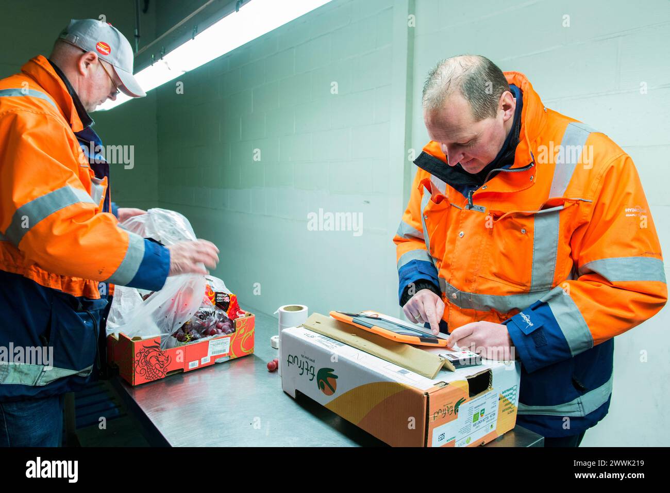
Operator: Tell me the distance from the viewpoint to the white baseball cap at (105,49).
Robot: 4 ft.
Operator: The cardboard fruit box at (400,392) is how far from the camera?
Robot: 3 ft.
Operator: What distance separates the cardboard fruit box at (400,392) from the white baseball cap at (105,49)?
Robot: 3 ft.
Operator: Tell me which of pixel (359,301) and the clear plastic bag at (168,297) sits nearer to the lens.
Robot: The clear plastic bag at (168,297).
